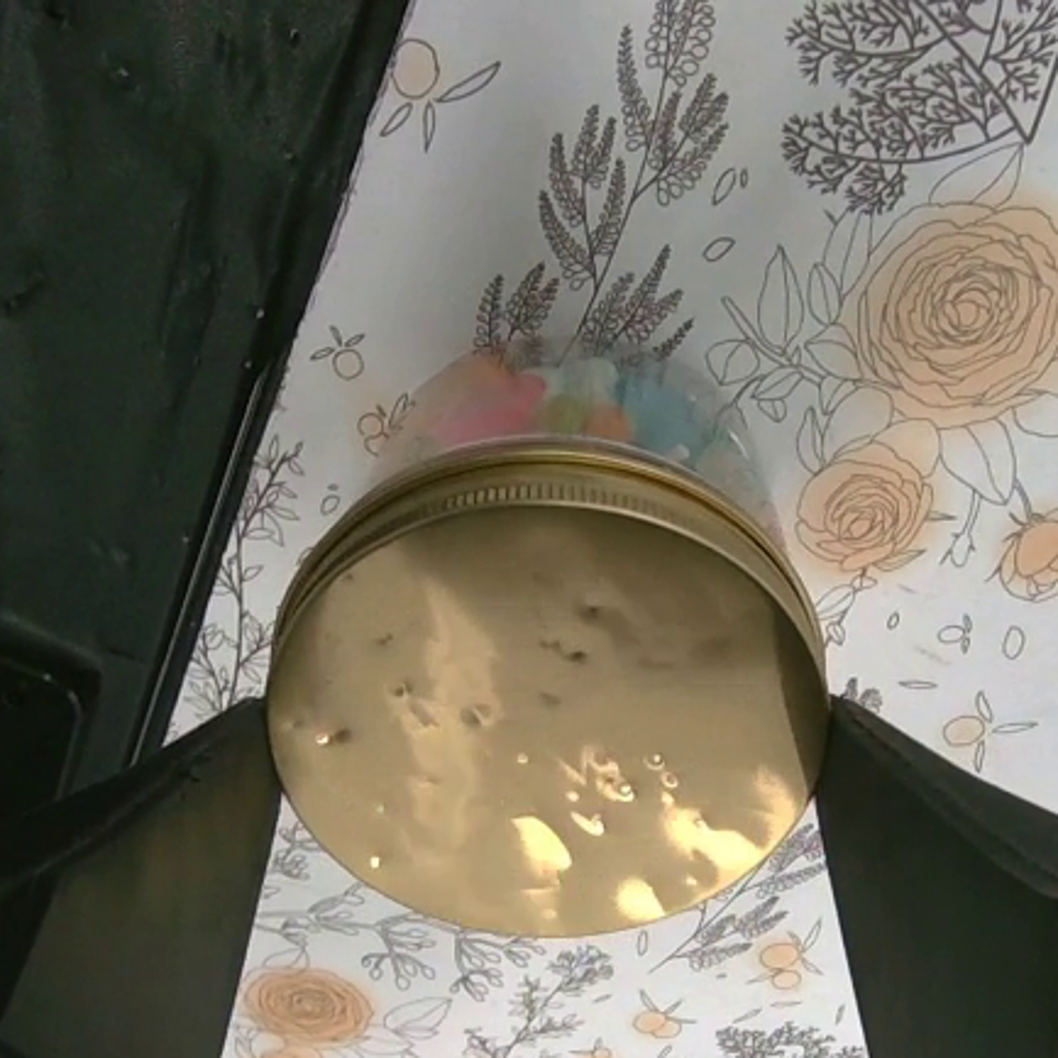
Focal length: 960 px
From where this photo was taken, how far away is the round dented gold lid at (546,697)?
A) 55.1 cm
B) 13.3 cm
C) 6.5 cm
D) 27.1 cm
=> B
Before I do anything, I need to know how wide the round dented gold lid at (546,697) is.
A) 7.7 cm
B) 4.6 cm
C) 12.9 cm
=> A
